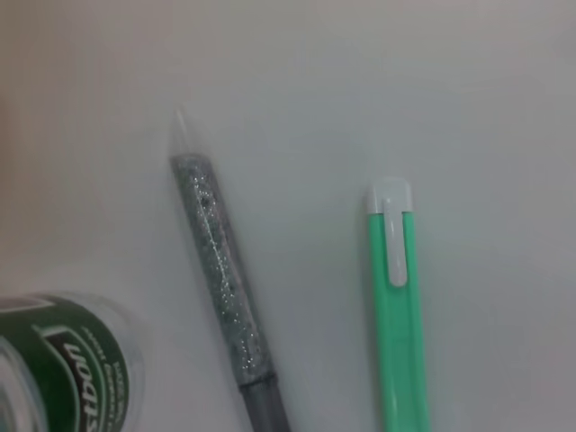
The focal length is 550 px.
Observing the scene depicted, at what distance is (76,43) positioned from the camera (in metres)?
0.21

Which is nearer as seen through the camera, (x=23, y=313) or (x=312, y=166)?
(x=23, y=313)

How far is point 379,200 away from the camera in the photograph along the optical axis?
0.20 meters

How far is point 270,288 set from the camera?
0.20 metres

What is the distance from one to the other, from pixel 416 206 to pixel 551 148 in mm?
52

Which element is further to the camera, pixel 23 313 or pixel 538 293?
pixel 538 293

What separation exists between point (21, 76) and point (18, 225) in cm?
5.7

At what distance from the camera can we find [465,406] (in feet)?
0.63

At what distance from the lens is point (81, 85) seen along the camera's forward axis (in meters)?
0.21

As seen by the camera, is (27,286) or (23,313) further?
(27,286)

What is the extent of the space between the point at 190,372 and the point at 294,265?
2.10 inches

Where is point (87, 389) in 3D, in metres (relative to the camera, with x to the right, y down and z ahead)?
(-0.050, 0.044, 0.144)

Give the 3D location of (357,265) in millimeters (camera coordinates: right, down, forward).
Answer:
(27, 17, 198)

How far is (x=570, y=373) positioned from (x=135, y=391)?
14.7 centimetres

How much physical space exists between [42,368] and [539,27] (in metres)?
0.20

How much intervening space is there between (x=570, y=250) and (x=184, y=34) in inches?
6.31

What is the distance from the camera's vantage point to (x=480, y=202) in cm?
19.7

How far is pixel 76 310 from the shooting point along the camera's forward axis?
0.17m

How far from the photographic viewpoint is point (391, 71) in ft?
0.67

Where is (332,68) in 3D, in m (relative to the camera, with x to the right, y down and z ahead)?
(0.019, -0.056, 0.204)

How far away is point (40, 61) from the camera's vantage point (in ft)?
0.69
